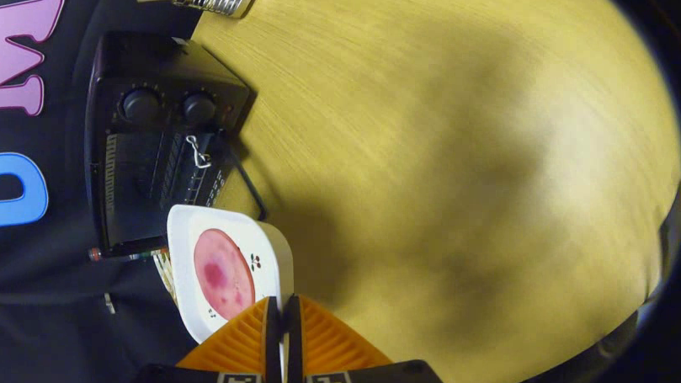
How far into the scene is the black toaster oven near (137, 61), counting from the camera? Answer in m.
~0.203 metres
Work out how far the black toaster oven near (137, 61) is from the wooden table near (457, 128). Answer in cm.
~31.6 centimetres
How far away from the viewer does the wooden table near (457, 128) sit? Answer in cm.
~18.1 centimetres
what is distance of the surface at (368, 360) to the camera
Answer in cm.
~8.0 centimetres
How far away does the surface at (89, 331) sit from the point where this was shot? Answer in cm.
~55.0 centimetres
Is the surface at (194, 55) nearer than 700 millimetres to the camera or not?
Yes
